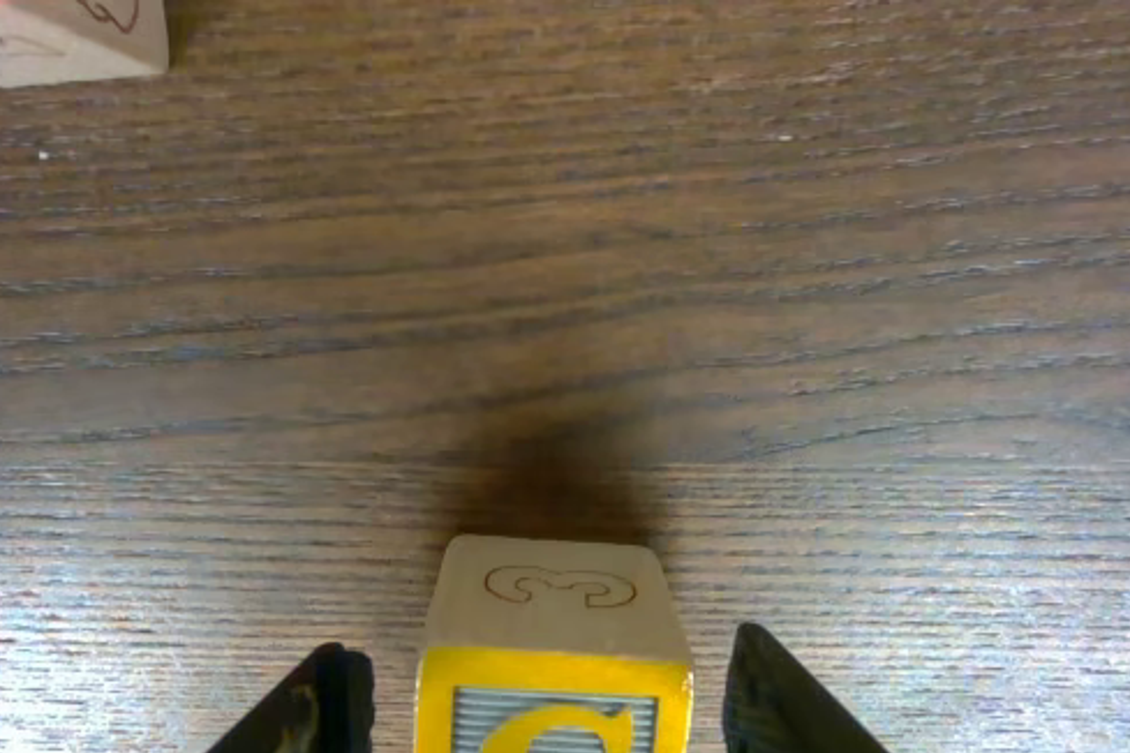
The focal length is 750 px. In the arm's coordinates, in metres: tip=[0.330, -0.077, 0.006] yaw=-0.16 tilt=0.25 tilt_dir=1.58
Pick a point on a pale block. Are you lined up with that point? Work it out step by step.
Pale block: at (553, 677)
Spot straight below the gripper: (513, 683)
Offset right in the picture ≈ 0.006 m
Offset up in the picture ≈ 0.009 m
Picture right, in the arm's axes = (cos(yaw), sin(yaw)) = (cos(-0.16), sin(-0.16)) = (0.987, -0.159)
Picture up, in the arm's axes = (-sin(yaw), cos(yaw)) = (0.159, 0.987)
Move = offset right · picture right + offset up · picture up = 0.006 · (0.987, -0.159) + 0.009 · (0.159, 0.987) = (0.007, 0.008) m
Target = tip + move = (0.330, -0.077) + (0.007, 0.008) = (0.337, -0.069) m
Length of the move = √(0.007² + 0.008²) = 0.011 m
Lined up (within 0.02 m)? 0.011 < 0.02, so yes
